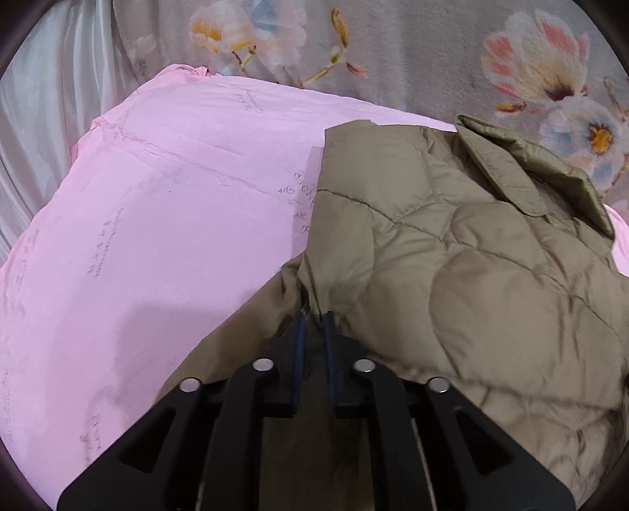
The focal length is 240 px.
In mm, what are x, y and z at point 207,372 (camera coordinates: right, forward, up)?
(-51, 97, -56)

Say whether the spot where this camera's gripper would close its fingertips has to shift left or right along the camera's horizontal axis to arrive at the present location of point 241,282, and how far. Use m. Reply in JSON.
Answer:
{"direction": "left", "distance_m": 0.050}

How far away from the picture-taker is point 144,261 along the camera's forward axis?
16.6 centimetres

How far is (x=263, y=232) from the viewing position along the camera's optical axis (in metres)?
0.19

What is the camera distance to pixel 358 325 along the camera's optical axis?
11.6cm

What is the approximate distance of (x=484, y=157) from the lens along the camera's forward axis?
0.555 feet

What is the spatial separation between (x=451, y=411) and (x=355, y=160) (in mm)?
168

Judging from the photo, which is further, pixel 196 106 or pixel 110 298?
pixel 196 106

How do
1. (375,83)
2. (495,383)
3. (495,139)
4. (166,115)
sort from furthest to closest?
(375,83)
(166,115)
(495,139)
(495,383)

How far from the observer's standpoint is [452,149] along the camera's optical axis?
7.85 inches

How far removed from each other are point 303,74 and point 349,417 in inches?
17.98

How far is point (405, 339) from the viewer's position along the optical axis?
107mm

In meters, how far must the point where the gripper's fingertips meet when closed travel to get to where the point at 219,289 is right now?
0.07

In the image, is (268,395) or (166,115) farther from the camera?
(166,115)

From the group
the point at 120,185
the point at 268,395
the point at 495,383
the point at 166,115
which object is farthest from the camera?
the point at 166,115

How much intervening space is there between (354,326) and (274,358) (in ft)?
0.16

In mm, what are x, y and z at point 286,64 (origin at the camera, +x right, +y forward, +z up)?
(-49, 325, 334)

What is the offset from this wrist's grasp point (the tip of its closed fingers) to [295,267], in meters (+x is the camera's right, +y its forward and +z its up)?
(-0.011, 0.009, 0.027)

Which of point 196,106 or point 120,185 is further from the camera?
point 196,106

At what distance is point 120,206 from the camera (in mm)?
198

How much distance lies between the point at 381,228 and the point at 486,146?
155 mm

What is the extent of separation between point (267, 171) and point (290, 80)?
264 millimetres

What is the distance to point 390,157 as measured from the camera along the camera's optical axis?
0.18 m

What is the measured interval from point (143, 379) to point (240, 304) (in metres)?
0.09

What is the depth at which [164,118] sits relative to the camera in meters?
0.25

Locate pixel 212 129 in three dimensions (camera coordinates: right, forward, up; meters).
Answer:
(-0.126, 0.251, 0.155)

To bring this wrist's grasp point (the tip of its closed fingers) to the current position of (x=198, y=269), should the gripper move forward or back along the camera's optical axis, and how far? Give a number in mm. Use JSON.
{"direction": "forward", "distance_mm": 34}
